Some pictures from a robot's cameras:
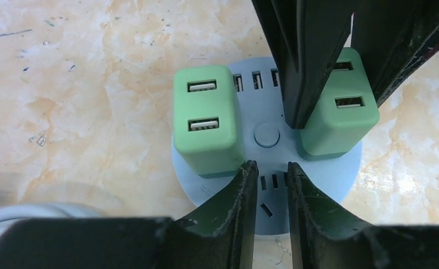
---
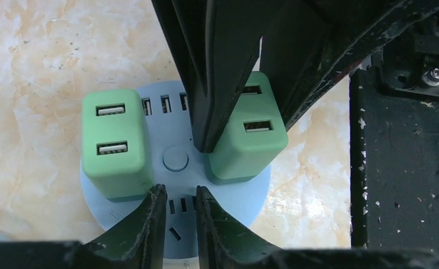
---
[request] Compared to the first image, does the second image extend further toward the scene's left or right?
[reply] Right.
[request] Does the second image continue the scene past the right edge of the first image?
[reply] Yes.
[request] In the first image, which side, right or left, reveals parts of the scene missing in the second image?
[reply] Left.
